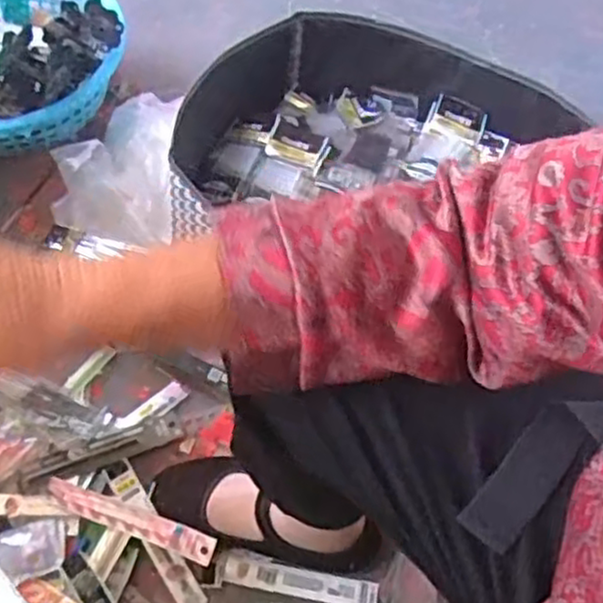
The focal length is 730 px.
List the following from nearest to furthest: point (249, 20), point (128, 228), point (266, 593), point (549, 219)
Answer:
point (549, 219) → point (266, 593) → point (128, 228) → point (249, 20)

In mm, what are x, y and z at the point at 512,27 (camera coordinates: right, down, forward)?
(338, -439, 1157)

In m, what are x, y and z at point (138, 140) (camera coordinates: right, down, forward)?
(-0.211, -0.209, 0.939)

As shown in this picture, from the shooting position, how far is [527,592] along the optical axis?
37.6 cm

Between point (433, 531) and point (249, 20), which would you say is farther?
point (249, 20)

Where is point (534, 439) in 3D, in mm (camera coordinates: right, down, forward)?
(117, 69, 367)

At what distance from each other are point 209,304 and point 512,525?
204 mm

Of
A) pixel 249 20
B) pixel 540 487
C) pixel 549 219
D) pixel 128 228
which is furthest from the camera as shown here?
pixel 249 20

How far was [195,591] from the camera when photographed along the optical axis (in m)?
0.701

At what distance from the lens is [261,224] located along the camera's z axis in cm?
29.5

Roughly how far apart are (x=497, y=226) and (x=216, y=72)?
2.093 feet

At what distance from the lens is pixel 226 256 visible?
0.279 meters

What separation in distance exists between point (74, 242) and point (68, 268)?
684 millimetres

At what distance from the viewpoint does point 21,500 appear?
0.721m

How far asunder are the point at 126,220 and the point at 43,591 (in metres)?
0.417

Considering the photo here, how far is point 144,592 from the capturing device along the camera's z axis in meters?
0.706

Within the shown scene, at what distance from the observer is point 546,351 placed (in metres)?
0.297

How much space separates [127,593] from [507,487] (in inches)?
18.34

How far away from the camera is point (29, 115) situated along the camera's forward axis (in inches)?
34.37

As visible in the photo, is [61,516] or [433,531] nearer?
[433,531]

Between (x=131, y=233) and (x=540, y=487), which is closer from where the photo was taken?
(x=540, y=487)

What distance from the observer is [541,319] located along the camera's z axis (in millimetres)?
283

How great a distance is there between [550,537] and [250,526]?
0.355 meters
